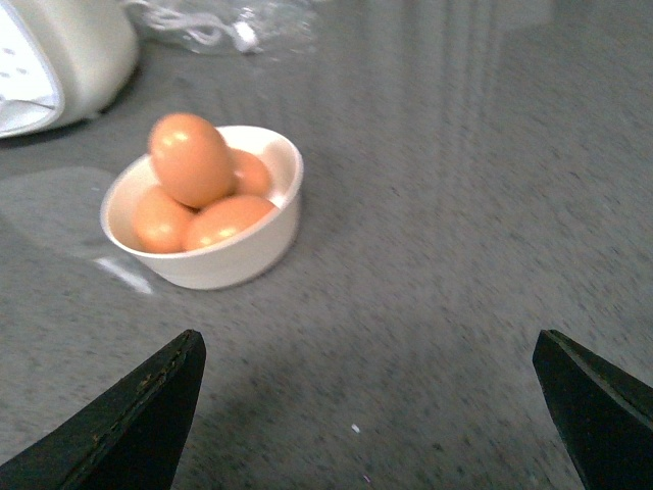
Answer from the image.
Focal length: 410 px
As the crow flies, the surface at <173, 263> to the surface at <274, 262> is 6.0 cm.
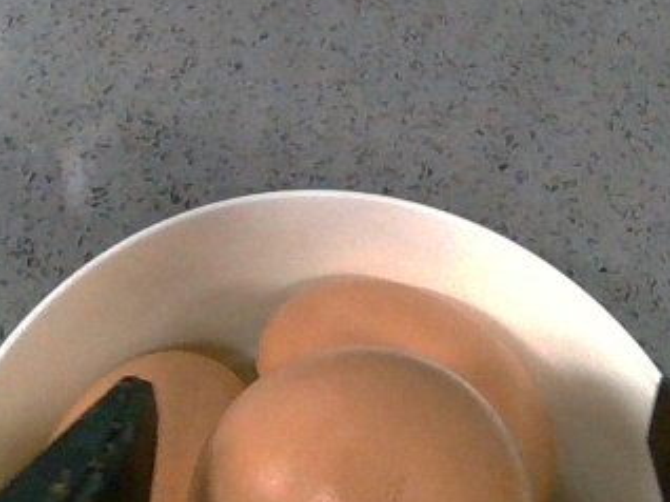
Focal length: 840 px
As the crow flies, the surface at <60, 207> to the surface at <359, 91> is 8.5 cm.
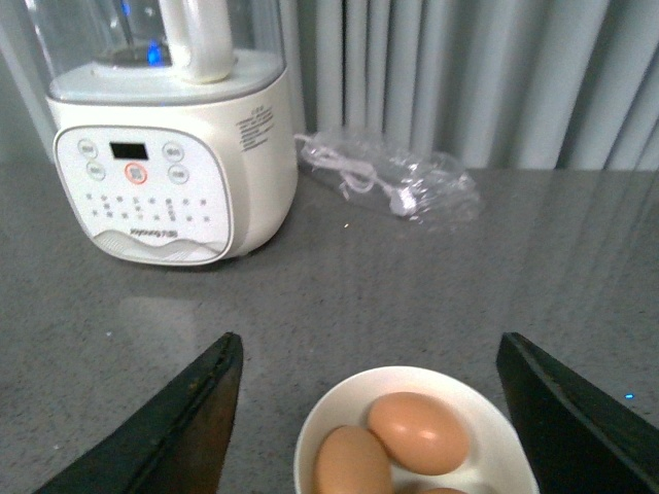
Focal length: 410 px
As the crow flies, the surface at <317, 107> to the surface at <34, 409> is 46.6 cm.
